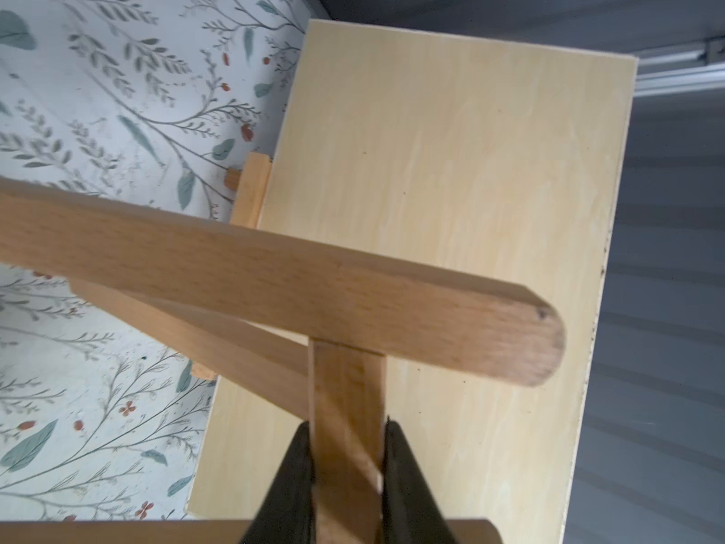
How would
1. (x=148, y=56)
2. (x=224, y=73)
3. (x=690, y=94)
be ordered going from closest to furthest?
(x=148, y=56)
(x=224, y=73)
(x=690, y=94)

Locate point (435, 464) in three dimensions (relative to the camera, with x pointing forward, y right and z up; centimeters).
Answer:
(25.3, 5.9, -14.6)

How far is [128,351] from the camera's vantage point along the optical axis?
0.829ft

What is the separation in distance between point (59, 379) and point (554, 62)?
45.4 cm

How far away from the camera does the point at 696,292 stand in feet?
1.150

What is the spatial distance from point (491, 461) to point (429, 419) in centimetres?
5.5

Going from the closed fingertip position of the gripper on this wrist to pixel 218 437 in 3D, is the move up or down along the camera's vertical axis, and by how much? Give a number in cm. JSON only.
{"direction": "down", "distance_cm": 9.1}

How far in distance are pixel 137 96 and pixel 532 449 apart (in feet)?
1.315

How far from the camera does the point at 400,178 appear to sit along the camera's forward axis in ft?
0.893

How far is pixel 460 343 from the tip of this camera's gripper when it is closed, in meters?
0.053

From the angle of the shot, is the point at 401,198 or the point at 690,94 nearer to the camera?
the point at 401,198

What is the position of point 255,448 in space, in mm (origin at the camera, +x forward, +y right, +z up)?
(272, -97, -147)

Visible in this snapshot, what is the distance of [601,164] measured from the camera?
25.3cm

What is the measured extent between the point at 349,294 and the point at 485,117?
263 mm

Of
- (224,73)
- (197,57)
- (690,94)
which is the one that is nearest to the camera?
(197,57)

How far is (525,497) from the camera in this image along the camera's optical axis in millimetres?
242

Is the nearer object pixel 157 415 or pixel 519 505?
pixel 519 505

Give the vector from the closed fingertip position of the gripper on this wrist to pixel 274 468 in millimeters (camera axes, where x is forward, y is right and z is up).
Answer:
(174, -75, -113)

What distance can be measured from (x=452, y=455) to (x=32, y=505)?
1.035 ft

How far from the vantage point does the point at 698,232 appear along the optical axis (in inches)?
14.06

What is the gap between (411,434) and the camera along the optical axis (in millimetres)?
257

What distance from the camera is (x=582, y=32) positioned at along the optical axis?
360mm

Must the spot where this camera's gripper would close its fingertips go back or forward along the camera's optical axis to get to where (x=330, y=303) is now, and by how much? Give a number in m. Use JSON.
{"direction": "back", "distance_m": 0.031}

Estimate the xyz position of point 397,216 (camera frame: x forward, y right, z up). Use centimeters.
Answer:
(27.0, 3.0, 4.6)

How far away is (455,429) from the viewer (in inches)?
9.98

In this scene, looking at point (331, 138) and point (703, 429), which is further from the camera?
point (703, 429)

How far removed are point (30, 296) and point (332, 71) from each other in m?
0.295
